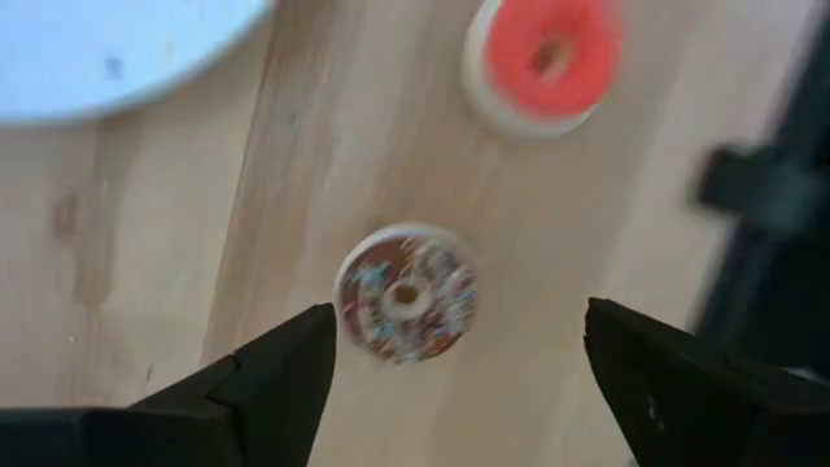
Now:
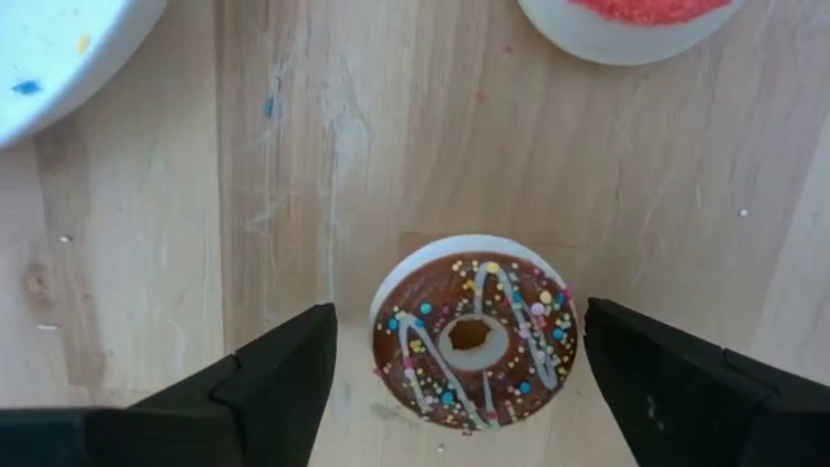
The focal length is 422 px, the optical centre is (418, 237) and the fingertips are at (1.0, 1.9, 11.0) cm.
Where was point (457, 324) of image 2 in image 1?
[398, 287]
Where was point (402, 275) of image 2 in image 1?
[367, 246]
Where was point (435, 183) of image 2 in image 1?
[398, 186]
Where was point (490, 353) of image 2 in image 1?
[417, 309]
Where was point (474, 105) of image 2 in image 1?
[432, 144]
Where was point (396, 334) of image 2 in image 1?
[357, 285]
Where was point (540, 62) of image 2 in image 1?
[476, 129]
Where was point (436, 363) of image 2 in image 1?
[380, 308]
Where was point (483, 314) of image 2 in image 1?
[415, 281]
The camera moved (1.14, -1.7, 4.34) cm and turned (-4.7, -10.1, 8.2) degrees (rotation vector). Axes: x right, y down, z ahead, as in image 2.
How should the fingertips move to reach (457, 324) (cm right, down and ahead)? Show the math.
In image 1: (398, 287)
Lens distortion: small
Without the rotation = (398, 287) rotated by (4.7, 10.1, -8.2) degrees = (477, 249)
Parallax in y = 249 − 324 = -75 px
Pixels from centre = 249 − 237 = 12 px
Depth = (focal length × move down − pixels from centre × move ahead) ÷ parallax = (422 × (-1.7) − 12 × 4.34) ÷ (-75) = (-717.4 − 52.08) ÷ (-75) = -769.48 ÷ (-75) = 10.3 cm
Right of the camera = (x − centre x) × depth ÷ focal length = (457 − 418) × 10.3 ÷ 422 = 1.0 cm
Down from the camera = (y − centre y) × depth ÷ focal length = (324 − 237) × 10.3 ÷ 422 = 2.1 cm
From the fingertips = (right, down, depth) − fingertips = (1.0, 2.1, 10.3) − (1.0, 1.9, 11.0) = (0.0, 0.2, -0.7) cm
If I closed now, would that point be between the fingertips? yes
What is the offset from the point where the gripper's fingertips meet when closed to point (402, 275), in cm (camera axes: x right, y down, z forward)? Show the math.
In image 1: (367, 246)
Lens distortion: small
Without the rotation = (367, 246) rotated by (4.7, 10.1, -8.2) degrees = (441, 213)
Parallax in y = 213 − 275 = -62 px
Pixels from centre = 213 − 237 = -24 px
Depth = (focal length × move down − pixels from centre × move ahead) ÷ parallax = (422 × (-1.7) − (-24) × 4.34) ÷ (-62) = (-717.4 − (-104.16)) ÷ (-62) = -613.24 ÷ (-62) = 9.9 cm
Right of the camera = (x − centre x) × depth ÷ focal length = (402 − 418) × 9.9 ÷ 422 = -0.4 cm
Down from the camera = (y − centre y) × depth ÷ focal length = (275 − 237) × 9.9 ÷ 422 = 0.9 cm
From the fingertips = (right, down, depth) − fingertips = (-0.4, 0.9, 9.9) − (1.0, 1.9, 11.0) = (-1.4, -1.0, -1.1) cm
If I closed now, would that point be between the fingertips? maybe
